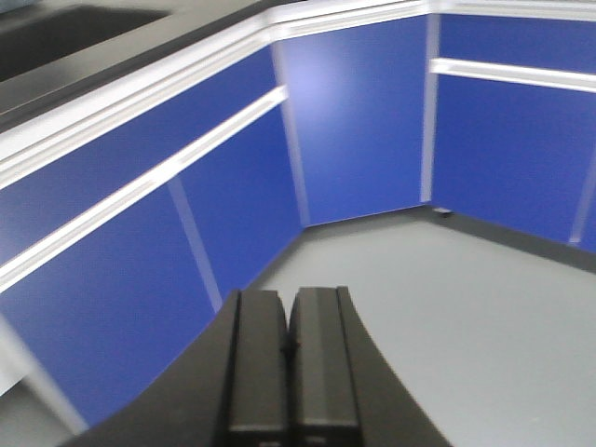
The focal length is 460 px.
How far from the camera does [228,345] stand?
0.093 meters

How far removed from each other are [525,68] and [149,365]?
1.049 m

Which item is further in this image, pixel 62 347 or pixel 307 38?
pixel 307 38

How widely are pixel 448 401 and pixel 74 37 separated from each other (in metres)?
1.234

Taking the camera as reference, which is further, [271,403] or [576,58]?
[576,58]

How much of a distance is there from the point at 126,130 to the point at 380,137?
0.686 m

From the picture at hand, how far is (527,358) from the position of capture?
105.5cm

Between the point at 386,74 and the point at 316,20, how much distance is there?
225 millimetres

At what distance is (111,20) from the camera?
42.76 inches

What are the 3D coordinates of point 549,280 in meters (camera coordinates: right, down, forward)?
(0.686, 0.202, 1.218)

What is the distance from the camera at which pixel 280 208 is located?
126.1 cm

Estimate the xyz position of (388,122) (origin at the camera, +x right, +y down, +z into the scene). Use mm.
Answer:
(264, -215, 1213)

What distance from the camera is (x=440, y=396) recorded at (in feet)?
3.327

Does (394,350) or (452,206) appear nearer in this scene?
(394,350)

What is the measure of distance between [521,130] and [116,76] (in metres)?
0.905

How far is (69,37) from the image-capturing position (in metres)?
1.158

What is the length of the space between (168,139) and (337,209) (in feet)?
2.051

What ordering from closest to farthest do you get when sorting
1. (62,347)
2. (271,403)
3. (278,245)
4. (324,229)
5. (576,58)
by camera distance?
(271,403) → (62,347) → (576,58) → (278,245) → (324,229)

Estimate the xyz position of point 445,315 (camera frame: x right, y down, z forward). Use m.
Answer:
(0.401, 0.284, 1.181)

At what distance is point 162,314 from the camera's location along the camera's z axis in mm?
1001

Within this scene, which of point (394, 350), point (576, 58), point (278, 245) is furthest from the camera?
point (278, 245)

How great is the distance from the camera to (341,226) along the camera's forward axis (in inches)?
58.60

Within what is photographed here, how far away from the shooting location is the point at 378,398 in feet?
0.252
